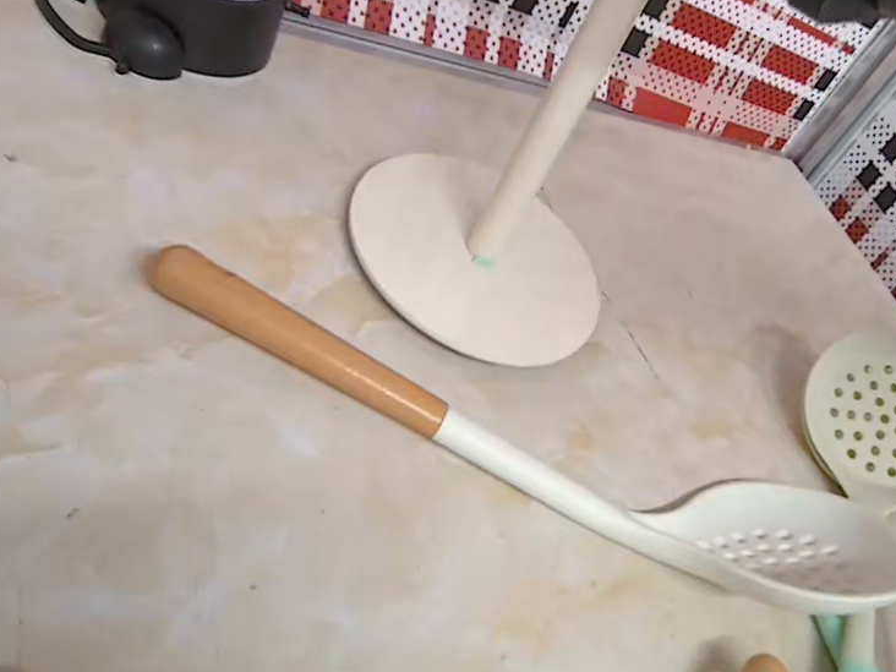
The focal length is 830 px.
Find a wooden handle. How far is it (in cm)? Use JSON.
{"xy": [196, 282], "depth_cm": 32.0}
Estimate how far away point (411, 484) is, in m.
0.330
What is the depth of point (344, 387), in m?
0.335
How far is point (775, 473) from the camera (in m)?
0.465
